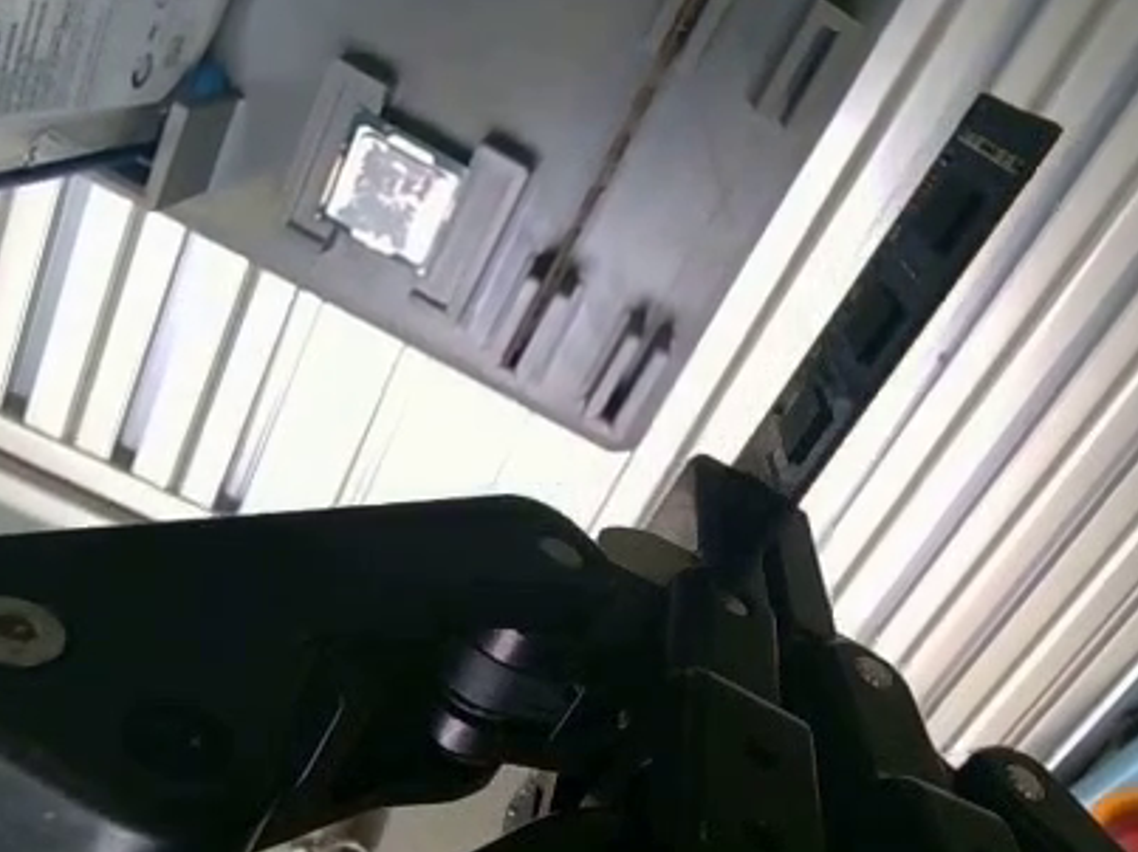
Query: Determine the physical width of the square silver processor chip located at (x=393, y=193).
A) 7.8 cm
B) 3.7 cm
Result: B
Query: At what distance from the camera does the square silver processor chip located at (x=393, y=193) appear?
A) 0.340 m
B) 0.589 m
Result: A
